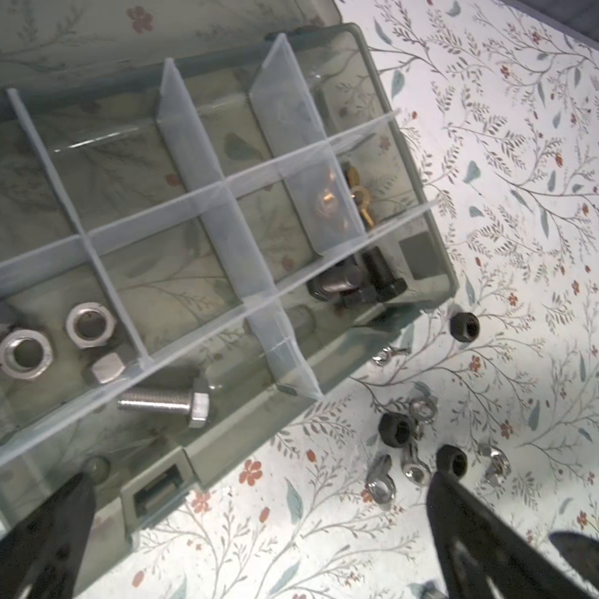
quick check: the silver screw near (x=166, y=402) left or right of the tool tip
Left.
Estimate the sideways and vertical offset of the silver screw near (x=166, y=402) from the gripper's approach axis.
Left: 2.1in and down: 1.8in.
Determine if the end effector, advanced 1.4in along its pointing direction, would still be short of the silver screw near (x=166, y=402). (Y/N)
Y
